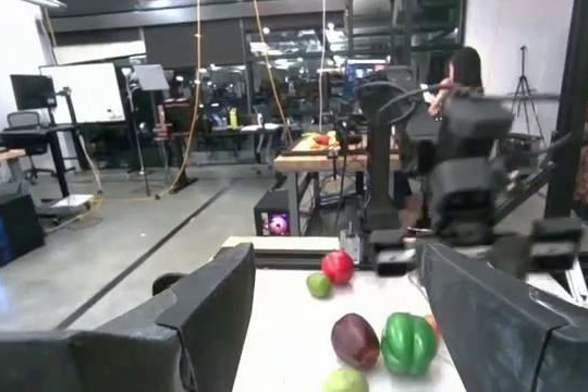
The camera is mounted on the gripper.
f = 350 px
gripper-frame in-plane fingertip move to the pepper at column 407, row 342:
12.8 centimetres right, 29.5 centimetres down
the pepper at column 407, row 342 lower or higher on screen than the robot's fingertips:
lower
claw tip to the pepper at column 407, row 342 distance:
43.3 centimetres
